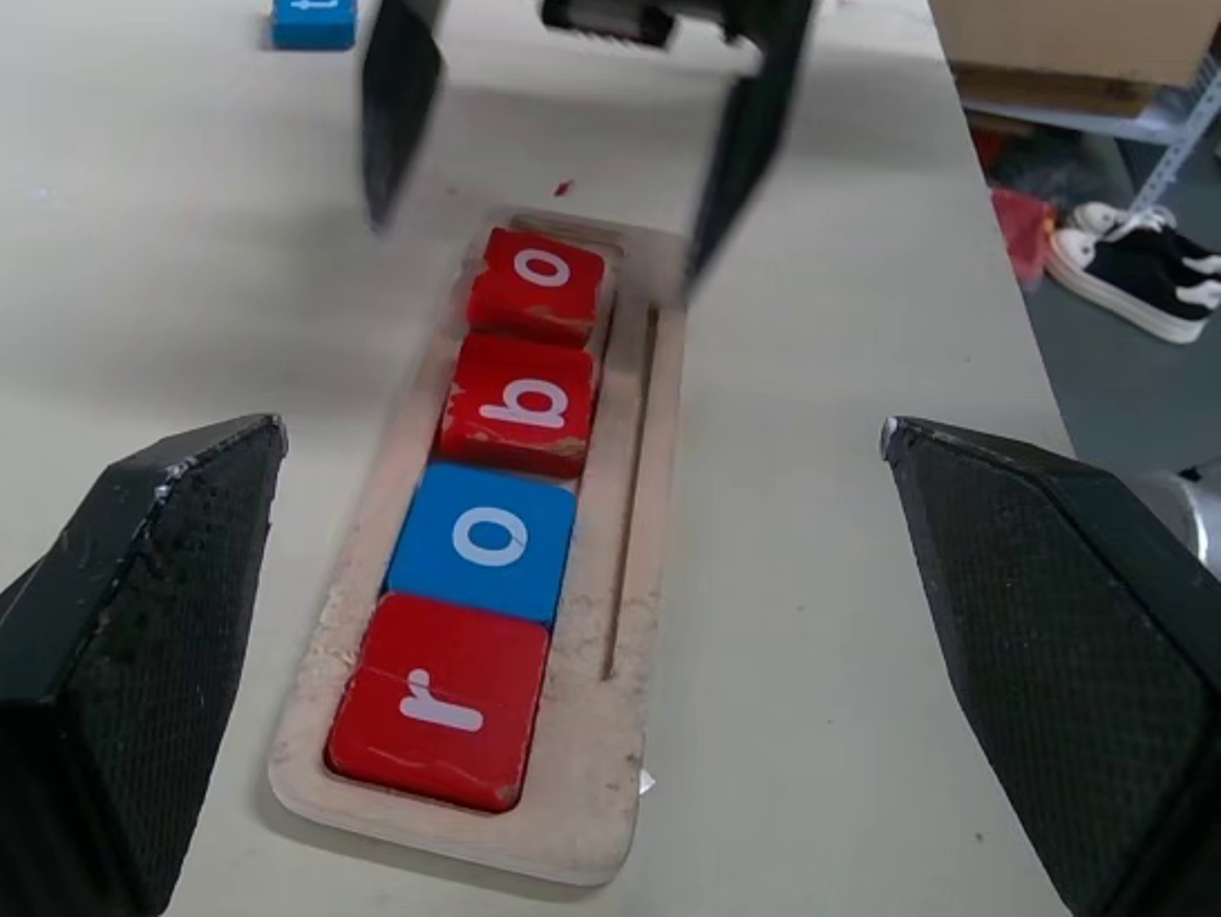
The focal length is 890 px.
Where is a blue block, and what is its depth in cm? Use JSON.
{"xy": [484, 542], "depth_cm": 15.5}
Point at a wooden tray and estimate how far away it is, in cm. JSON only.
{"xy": [566, 833], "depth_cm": 12.9}
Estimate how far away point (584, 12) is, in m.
0.221
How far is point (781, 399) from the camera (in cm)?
19.9
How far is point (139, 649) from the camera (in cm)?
6.5
